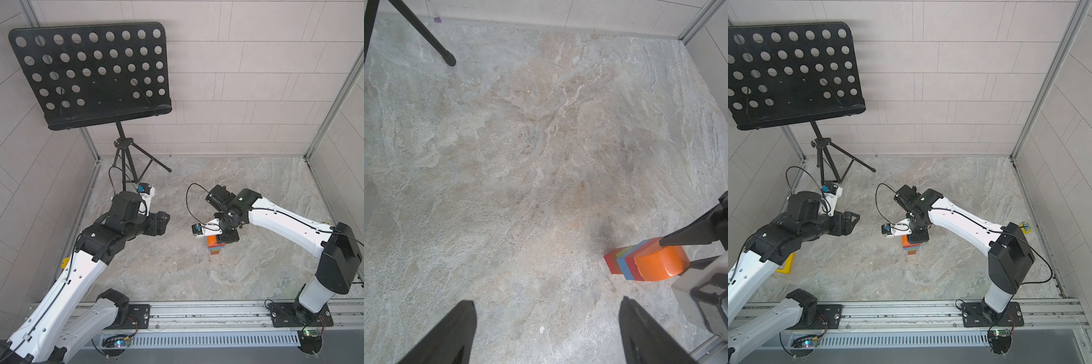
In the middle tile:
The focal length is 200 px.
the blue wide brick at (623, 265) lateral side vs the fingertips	right
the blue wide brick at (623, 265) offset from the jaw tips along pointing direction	16.6 cm
